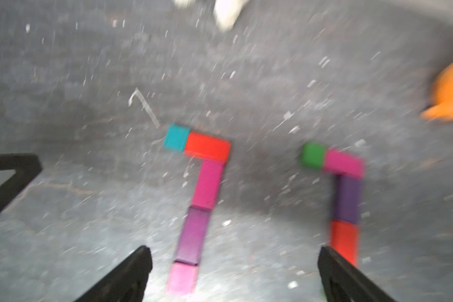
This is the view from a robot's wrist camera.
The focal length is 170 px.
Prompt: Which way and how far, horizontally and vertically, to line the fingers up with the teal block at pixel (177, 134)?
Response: 8.6 centimetres left, 0.4 centimetres up

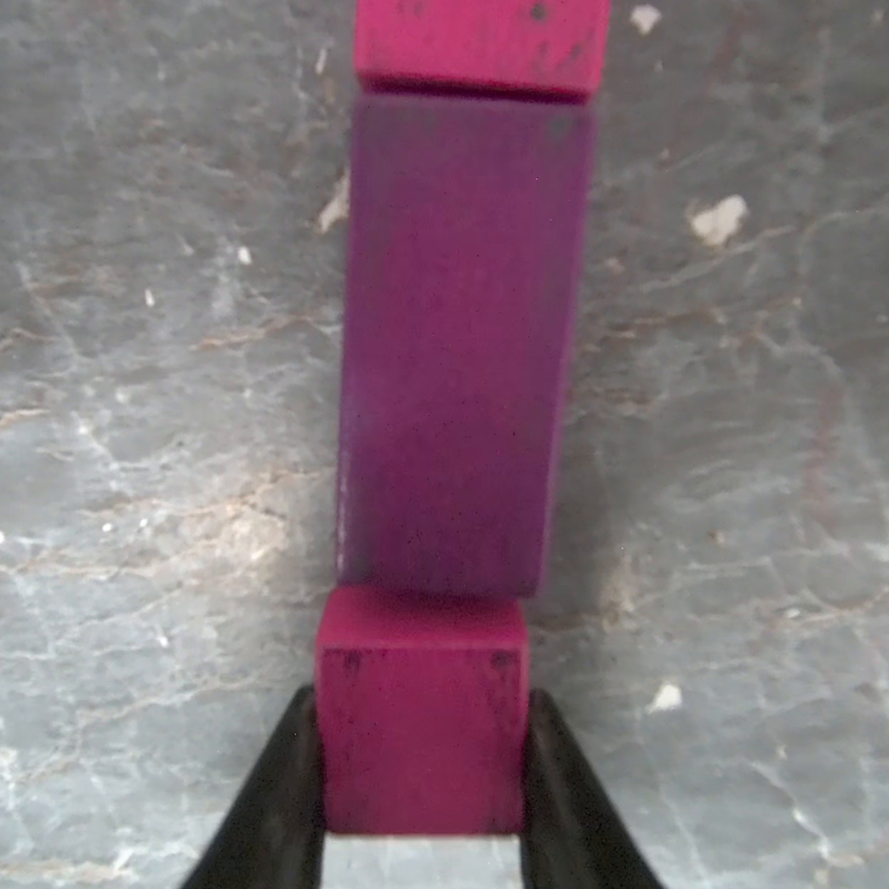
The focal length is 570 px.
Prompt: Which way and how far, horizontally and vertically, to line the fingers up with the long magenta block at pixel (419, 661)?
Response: 0.2 centimetres left, 2.1 centimetres up

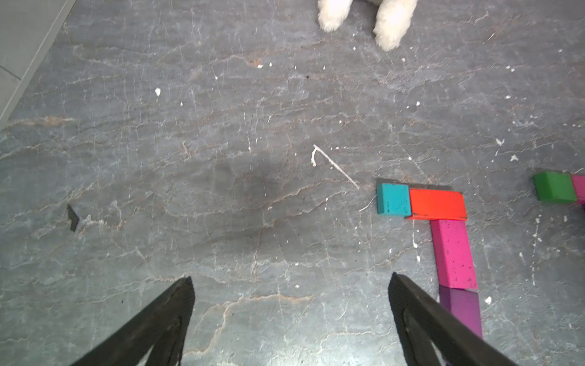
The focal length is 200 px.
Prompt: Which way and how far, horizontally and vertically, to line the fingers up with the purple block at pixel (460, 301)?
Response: 15.9 centimetres right, 9.8 centimetres down

